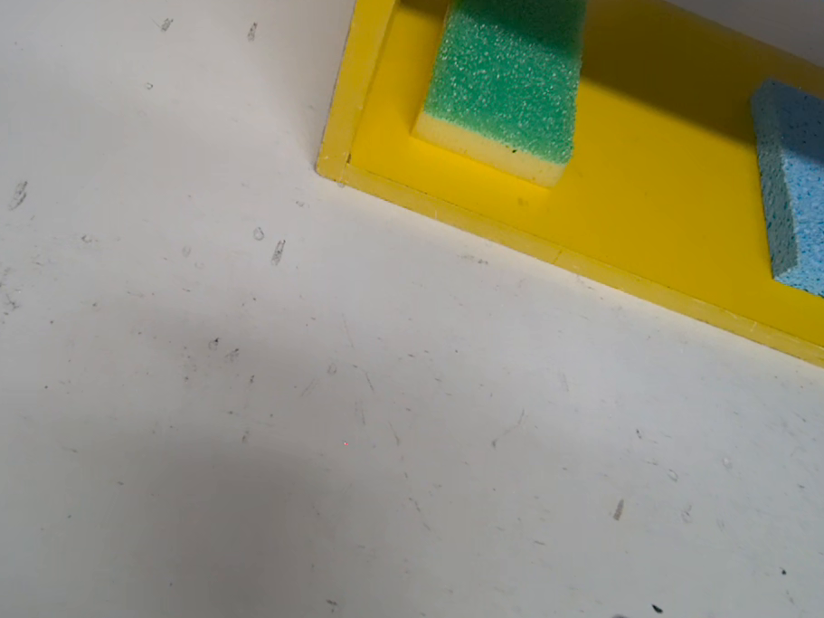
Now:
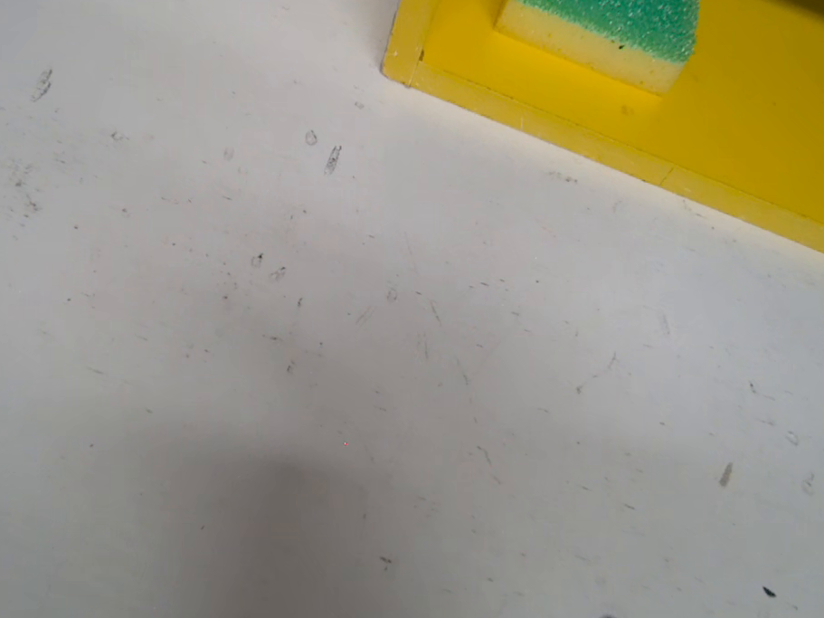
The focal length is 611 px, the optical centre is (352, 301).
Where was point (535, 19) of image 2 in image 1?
[442, 128]
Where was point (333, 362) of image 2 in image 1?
[282, 430]
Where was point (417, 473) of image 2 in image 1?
[357, 524]
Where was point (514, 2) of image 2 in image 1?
[425, 115]
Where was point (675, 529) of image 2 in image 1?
[577, 560]
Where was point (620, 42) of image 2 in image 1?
[515, 149]
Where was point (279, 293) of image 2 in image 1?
[234, 372]
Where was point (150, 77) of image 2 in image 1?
[115, 184]
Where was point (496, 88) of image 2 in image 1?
[415, 187]
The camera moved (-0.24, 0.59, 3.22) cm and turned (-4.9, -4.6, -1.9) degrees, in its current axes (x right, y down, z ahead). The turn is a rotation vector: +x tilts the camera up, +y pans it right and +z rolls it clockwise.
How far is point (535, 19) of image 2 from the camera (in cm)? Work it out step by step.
In image 1: (442, 128)
Lens distortion: small, but non-square pixels can throw off triangulation
Depth by eye ≈ 22.0 cm
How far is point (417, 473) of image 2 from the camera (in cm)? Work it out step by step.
In image 1: (357, 524)
Lens distortion: small, but non-square pixels can throw off triangulation
Depth by eye ≈ 17.6 cm
